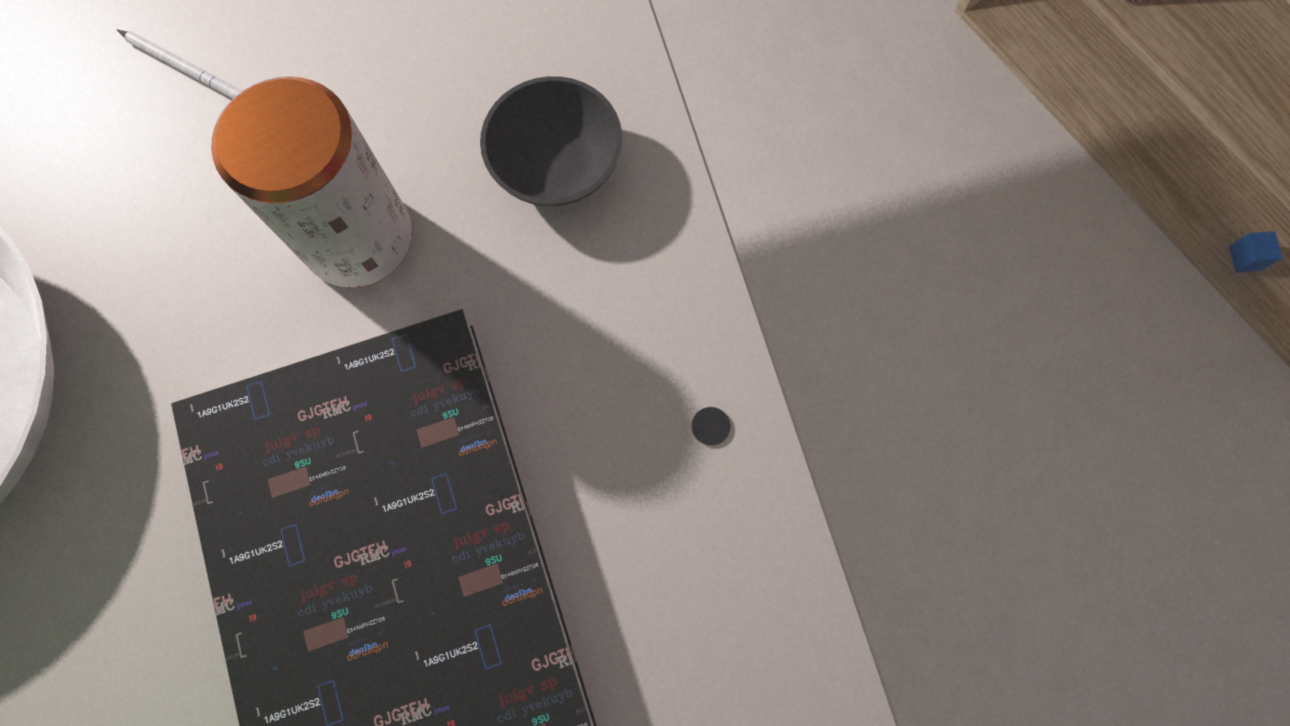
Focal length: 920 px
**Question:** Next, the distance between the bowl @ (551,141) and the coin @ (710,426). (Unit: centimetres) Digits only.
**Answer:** 19.9

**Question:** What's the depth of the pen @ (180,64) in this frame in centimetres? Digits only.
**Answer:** 57.0

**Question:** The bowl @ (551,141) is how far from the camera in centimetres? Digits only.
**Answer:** 55.8

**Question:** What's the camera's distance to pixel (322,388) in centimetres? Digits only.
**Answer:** 49.1

